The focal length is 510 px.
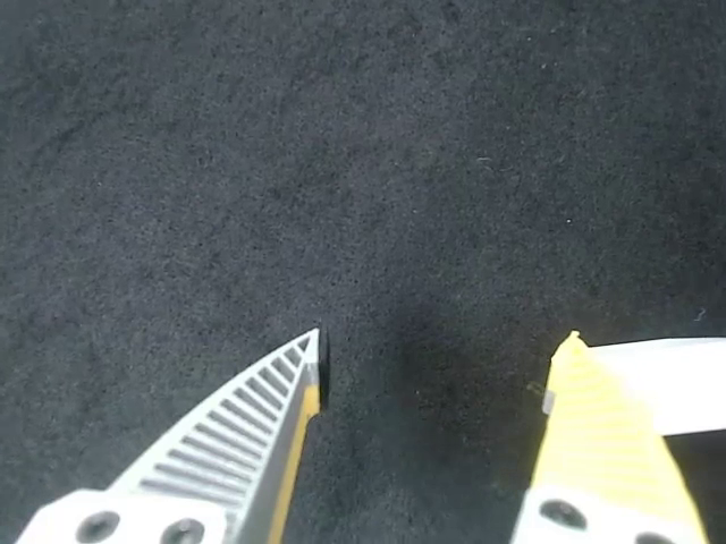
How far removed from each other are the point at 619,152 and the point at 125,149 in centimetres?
15.0

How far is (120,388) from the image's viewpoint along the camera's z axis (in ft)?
0.519

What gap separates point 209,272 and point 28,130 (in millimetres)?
74

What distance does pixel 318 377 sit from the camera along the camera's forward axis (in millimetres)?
116

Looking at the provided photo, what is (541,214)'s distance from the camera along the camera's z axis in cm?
15.3

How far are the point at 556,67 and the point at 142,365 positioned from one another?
15.4cm

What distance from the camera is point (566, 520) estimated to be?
7.1 cm

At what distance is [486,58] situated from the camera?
0.157m

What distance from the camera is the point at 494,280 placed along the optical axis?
15.3 centimetres

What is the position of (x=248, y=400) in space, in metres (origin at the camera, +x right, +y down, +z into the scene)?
(-0.020, 0.026, 0.101)

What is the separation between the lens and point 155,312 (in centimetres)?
15.9

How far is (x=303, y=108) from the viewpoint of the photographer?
160 mm

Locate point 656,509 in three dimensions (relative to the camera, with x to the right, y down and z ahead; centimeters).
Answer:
(4.3, 3.4, 7.3)

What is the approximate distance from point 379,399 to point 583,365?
6.1cm

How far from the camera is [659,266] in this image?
151mm

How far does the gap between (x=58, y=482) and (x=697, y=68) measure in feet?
0.749

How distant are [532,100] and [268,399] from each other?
116 millimetres

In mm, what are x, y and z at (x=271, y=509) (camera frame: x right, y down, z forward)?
(-13, 41, 87)
